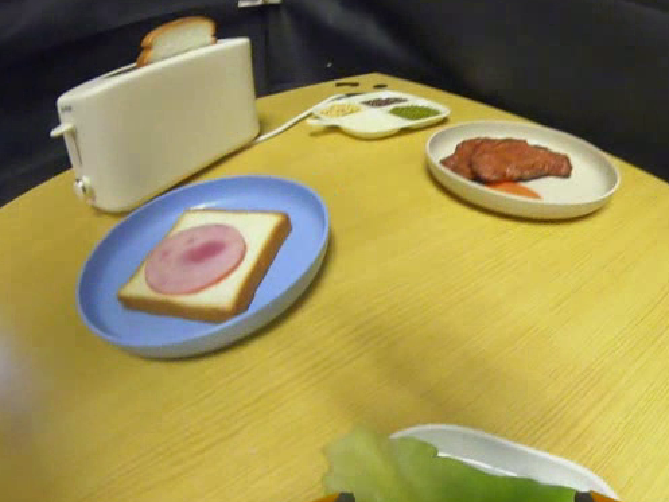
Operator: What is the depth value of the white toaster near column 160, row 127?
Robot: 411 millimeters.
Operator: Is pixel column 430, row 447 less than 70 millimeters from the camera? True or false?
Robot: False.
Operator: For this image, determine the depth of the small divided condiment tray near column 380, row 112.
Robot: 563 millimeters.
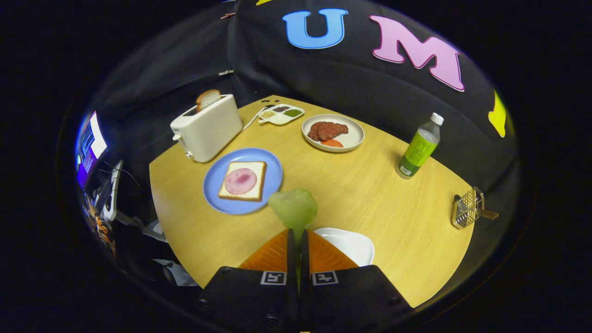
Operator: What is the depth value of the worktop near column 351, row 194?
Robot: 321 millimeters.
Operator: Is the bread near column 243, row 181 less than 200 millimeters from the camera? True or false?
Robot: False.
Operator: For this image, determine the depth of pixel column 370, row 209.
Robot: 292 millimeters.
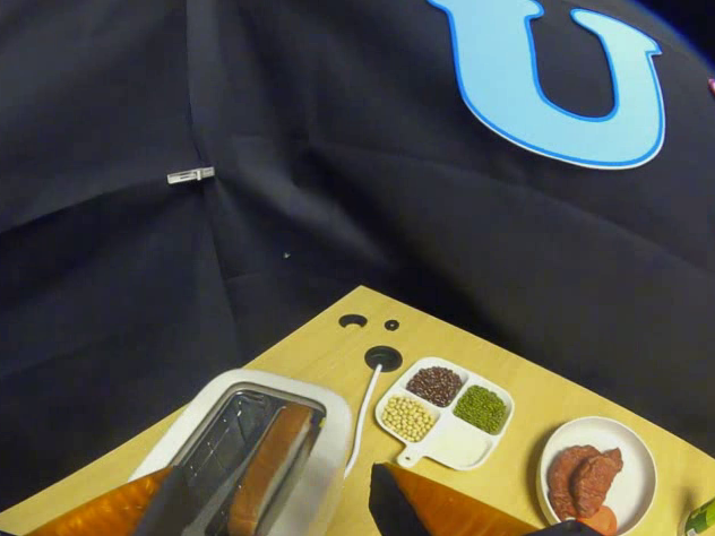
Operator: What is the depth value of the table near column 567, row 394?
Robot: 458 millimeters.
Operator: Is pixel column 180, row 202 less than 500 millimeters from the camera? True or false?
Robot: False.
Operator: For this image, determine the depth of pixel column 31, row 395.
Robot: 486 millimeters.
